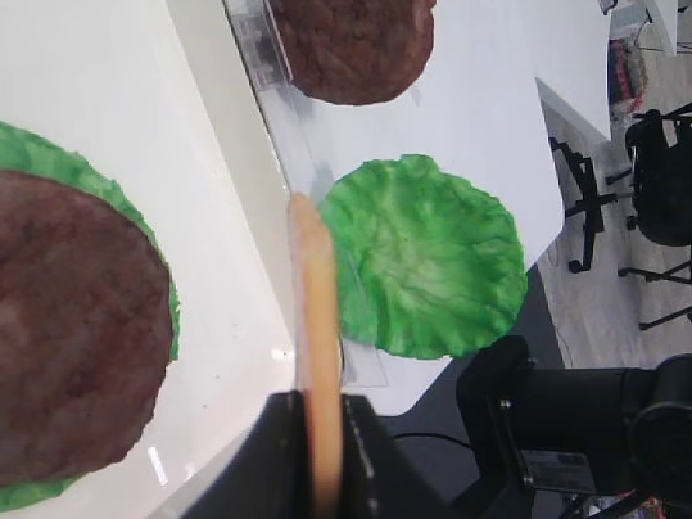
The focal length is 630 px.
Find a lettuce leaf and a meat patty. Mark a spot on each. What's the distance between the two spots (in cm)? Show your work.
Lettuce leaf: at (433, 284), depth ~ 33.9 cm
Meat patty: at (36, 328), depth ~ 18.1 cm
Gap in the image plane ~ 14.4 cm
Depth gap = 33.9 - 18.1 = 15.8 cm
Distance = sqrt(gap in the image plane**2 + depth gap**2) = sqrt(14.4**2 + 15.8**2) = 21.4 cm
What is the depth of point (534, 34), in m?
0.80
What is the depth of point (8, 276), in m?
0.18
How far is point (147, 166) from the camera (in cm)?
26.7
